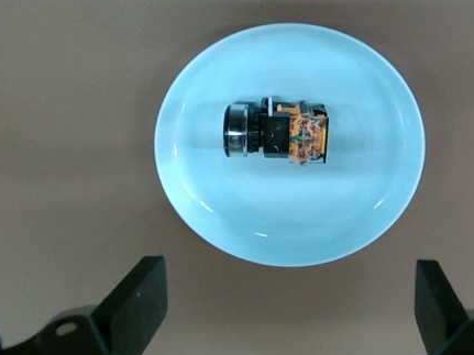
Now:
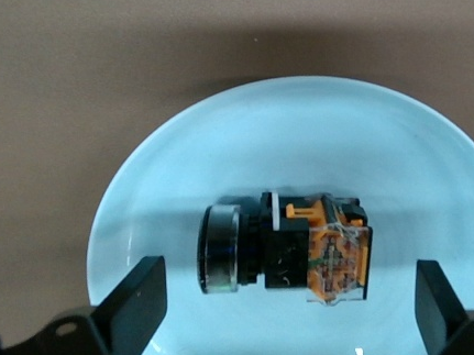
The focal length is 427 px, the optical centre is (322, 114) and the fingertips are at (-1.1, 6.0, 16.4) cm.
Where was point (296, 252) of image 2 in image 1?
[282, 130]
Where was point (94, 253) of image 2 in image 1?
[159, 133]
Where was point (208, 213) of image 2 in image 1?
[228, 109]
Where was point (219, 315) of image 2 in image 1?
[232, 176]
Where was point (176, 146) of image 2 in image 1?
[209, 67]
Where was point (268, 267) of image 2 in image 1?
[265, 140]
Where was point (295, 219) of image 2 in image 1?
[282, 112]
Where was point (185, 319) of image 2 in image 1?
[210, 178]
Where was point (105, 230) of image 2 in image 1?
[166, 119]
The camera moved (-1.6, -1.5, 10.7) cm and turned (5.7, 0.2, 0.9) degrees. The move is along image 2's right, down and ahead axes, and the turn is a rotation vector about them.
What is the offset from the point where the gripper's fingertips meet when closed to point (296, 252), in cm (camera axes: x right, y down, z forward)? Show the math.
Same point in image 1: (282, 130)
Lens distortion: small
Corrected for the turn = (282, 130) rotated by (-5.7, -0.2, -0.9) degrees = (281, 173)
Parallax in y = 173 − 252 = -79 px
Pixels from centre = 173 − 114 = 59 px
Depth = (focal length × move down − pixels from centre × move ahead) ÷ parallax = (427 × (-1.5) − 59 × 10.7) ÷ (-79) = (-640.5 − 631.3) ÷ (-79) = -1271.8 ÷ (-79) = 16.1 cm
Right of the camera = (x − centre x) × depth ÷ focal length = (296 − 322) × 16.1 ÷ 427 = -1.0 cm
Down from the camera = (y − centre y) × depth ÷ focal length = (252 − 114) × 16.1 ÷ 427 = 5.2 cm
Offset = (right, down, depth) − fingertips = (-1.0, 5.2, 16.1) − (-1.1, 6.0, 16.4) = (0.1, -0.8, -0.3) cm
Between the fingers? yes
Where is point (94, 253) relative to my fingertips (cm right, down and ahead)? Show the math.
Same point in image 1: (159, 133)
Lens distortion: small
Corrected for the turn = (159, 133) rotated by (-5.7, -0.2, -0.9) degrees = (156, 179)
Parallax in y = 179 − 253 = -74 px
Pixels from centre = 179 − 114 = 65 px
Depth = (focal length × move down − pixels from centre × move ahead) ÷ parallax = (427 × (-1.5) − 65 × 10.7) ÷ (-74) = (-640.5 − 695.5) ÷ (-74) = -1336 ÷ (-74) = 18.1 cm
Right of the camera = (x − centre x) × depth ÷ focal length = (94 − 322) × 18.1 ÷ 427 = -9.7 cm
Down from the camera = (y − centre y) × depth ÷ focal length = (253 − 114) × 18.1 ÷ 427 = 5.9 cm
Offset = (right, down, depth) − fingertips = (-9.7, 5.9, 18.1) − (-1.1, 6.0, 16.4) = (-8.6, -0.1, 1.7) cm
Between the fingers? no
